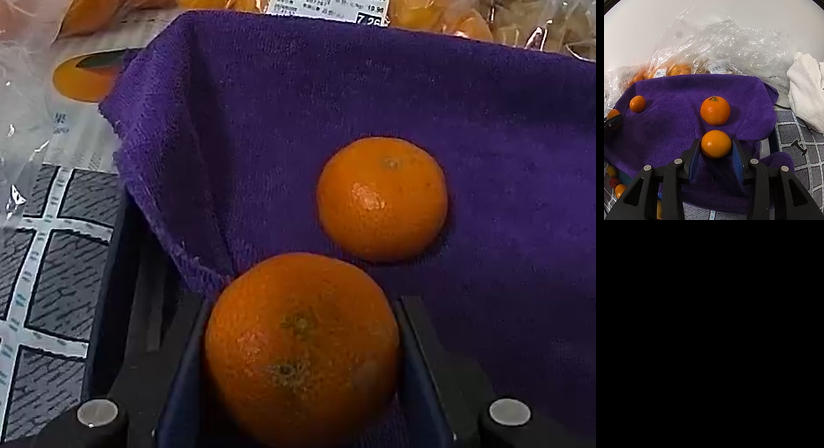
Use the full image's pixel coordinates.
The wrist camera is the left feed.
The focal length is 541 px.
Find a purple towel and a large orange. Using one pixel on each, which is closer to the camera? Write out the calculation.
Purple towel: pixel (573, 178), depth ~ 20.9 cm
Large orange: pixel (301, 349), depth ~ 9.0 cm
Comparison: 9.0 < 20.9
Closer to the camera: large orange
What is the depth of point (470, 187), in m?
0.197
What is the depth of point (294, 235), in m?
0.167
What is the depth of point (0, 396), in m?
0.117
